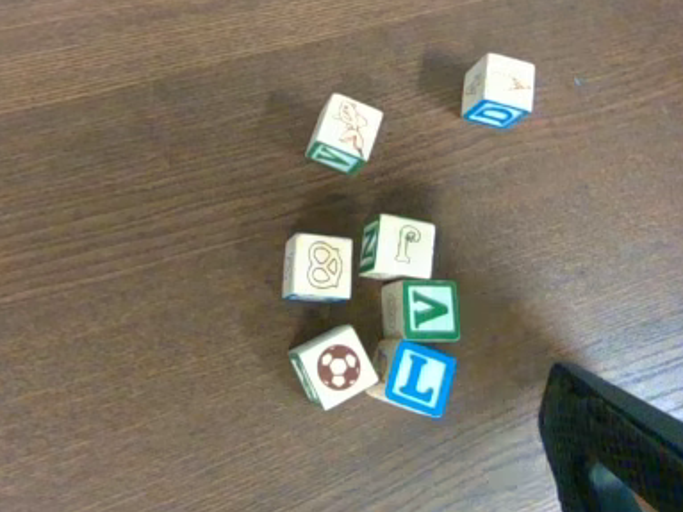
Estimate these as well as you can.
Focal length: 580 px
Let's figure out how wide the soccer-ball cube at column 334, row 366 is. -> 3.6 cm
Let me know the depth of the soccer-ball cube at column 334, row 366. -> 27.8 cm
